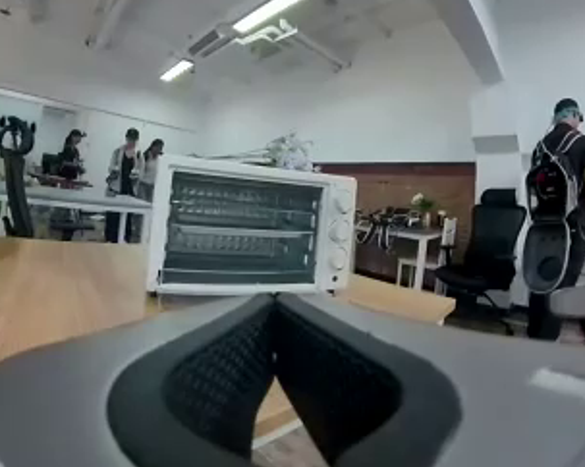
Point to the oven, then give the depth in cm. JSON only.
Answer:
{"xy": [242, 226], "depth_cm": 58.9}

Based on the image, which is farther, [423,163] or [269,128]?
[269,128]

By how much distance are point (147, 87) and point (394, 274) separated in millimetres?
5516

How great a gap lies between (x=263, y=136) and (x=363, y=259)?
111.07 inches

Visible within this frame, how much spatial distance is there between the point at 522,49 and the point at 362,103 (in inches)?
80.51

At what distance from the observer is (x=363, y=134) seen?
358.9 centimetres

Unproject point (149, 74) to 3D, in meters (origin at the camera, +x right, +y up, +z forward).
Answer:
(-2.934, 3.104, 4.869)

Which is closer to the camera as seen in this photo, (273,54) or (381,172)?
(381,172)

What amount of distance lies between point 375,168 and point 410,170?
17.98 inches

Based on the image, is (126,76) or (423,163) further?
(126,76)

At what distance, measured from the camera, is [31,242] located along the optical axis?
0.676 meters

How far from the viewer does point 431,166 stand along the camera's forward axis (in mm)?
3033

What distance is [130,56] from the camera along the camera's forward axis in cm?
457.4

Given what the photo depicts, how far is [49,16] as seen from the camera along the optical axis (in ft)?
10.622

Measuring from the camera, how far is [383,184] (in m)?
3.461

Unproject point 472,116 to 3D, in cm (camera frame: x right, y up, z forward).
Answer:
(175.2, 103.0, 239.8)

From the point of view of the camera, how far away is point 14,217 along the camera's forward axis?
902 mm

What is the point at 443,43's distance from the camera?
275.2 centimetres
